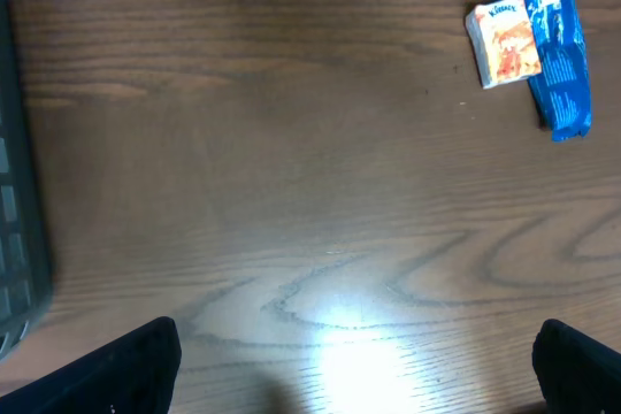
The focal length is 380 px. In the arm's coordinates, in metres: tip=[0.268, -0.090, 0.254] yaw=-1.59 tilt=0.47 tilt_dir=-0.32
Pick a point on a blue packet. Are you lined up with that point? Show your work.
Blue packet: pixel (560, 86)
Going straight down, the gripper lands at: (311, 240)
Offset right in the image ≈ 0.233 m
Offset up in the image ≈ 0.149 m
Image right, in the arm's axes = (cos(yaw), sin(yaw)) = (cos(-1.59), sin(-1.59)) = (-0.019, -1.000)
Image up, in the arm's axes = (-sin(yaw), cos(yaw)) = (1.000, -0.019)
Move = offset right · image right + offset up · image up = 0.233 · (-0.019, -1.000) + 0.149 · (1.000, -0.019) = (0.145, -0.236) m
Goal = tip + move = (0.268, -0.090) + (0.145, -0.236) = (0.413, -0.326) m
Length of the move = √(0.145² + (-0.236)²) = 0.277 m
Lined up (within 0.02 m)? 0.277 ≥ 0.02, so no
